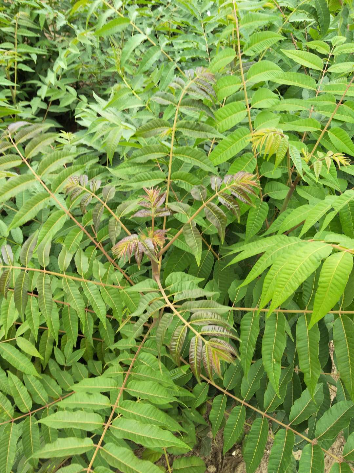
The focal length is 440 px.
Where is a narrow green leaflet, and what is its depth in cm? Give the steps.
Pixel: (274, 347)
Endpoints: (277, 312), (277, 393)
Span in the image = 393 - 312 = 81 px
Physical span ≈ 11.6 cm
Distance from the camera = focal length · physical span / span in the image = 440 · 11.6 / 81 = 63.0 cm
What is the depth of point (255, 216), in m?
0.743
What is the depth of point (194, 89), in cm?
70.7
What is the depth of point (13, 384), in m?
0.745
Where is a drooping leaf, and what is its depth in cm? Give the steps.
Pixel: (308, 351)
Endpoints: (304, 314), (313, 399)
Span in the image = √((313 - 304)² + (399 - 314)²) = 85 px
Physical span ≈ 11.9 cm
Distance from the camera = focal length · physical span / span in the image = 440 · 11.9 / 85 = 61.6 cm
